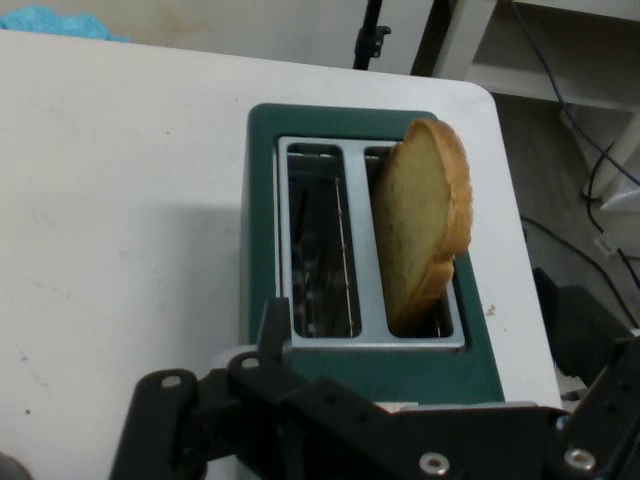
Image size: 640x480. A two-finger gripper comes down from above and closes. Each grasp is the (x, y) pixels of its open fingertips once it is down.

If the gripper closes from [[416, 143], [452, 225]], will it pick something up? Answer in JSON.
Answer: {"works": false, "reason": "too_narrow"}

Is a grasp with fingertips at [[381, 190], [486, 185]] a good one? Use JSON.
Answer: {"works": true}

